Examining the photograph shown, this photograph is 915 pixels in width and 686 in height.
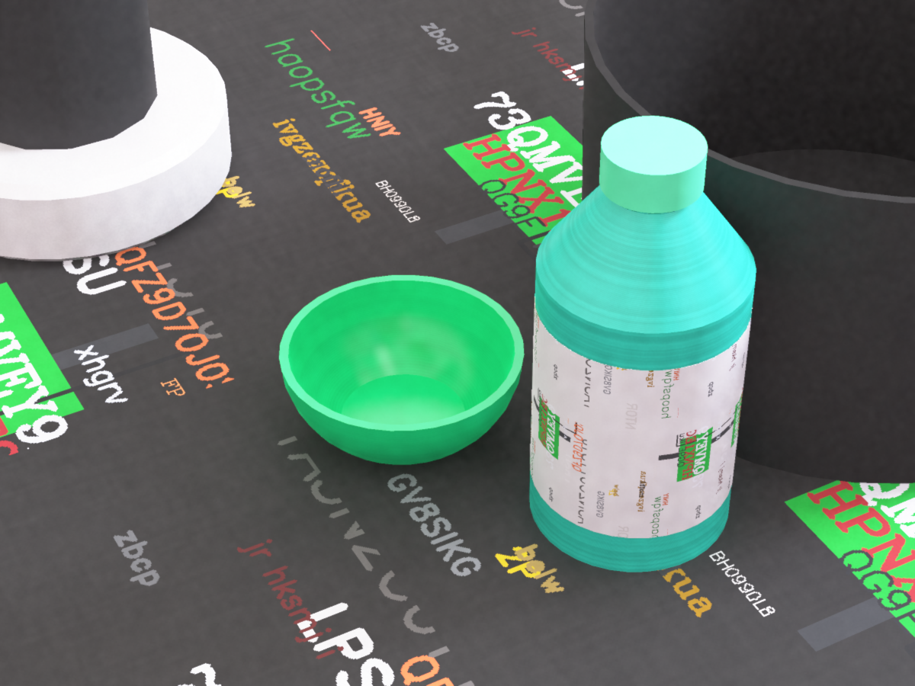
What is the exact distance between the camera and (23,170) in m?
0.75

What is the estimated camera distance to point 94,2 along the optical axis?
72.7 cm

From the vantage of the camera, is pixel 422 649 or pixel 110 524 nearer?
pixel 422 649

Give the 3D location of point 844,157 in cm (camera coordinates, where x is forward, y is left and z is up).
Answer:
(80.8, -15.4, 7.4)

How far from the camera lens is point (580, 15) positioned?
2.959 feet

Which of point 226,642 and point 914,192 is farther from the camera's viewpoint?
point 914,192

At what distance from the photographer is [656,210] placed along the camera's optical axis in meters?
0.57

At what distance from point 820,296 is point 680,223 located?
7.0cm

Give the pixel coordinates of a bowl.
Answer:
[402,367]

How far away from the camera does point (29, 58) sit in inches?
28.86

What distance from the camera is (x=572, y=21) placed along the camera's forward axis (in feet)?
2.95

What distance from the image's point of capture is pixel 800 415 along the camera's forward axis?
0.66 m

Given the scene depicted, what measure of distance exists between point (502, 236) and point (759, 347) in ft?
0.52

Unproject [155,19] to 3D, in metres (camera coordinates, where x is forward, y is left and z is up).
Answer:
(0.900, 0.134, 0.144)

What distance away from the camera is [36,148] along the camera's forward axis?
758 mm

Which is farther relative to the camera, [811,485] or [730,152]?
[730,152]

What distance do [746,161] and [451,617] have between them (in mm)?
268

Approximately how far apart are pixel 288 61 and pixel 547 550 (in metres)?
0.31
